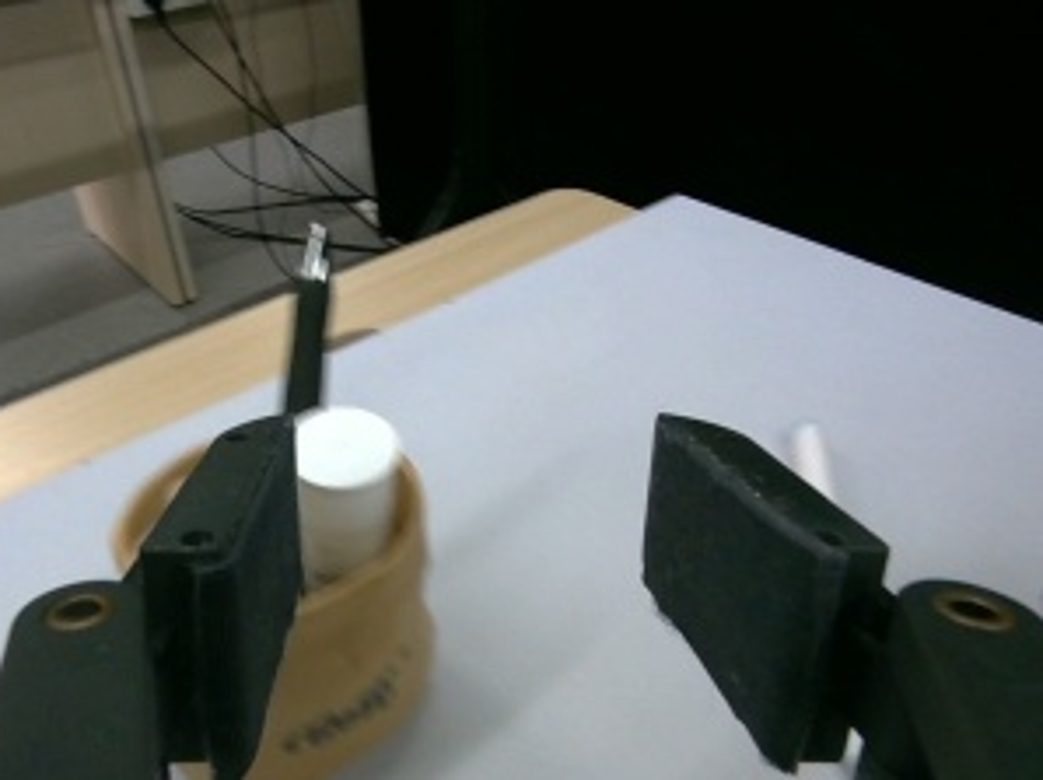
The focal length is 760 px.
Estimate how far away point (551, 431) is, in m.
0.325
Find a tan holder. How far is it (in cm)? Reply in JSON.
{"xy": [348, 690], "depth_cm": 18.8}
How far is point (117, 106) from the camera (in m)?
1.486
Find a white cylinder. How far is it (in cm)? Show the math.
Location: (348, 459)
Opposite edges: (348, 407), (348, 571)
Span in the image = 571 - 407 = 164 px
True span ≈ 3.9 cm
Distance = focal length * true span / span in the image = 760 * 3.9 / 164 = 18.1 cm
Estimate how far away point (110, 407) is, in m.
0.388
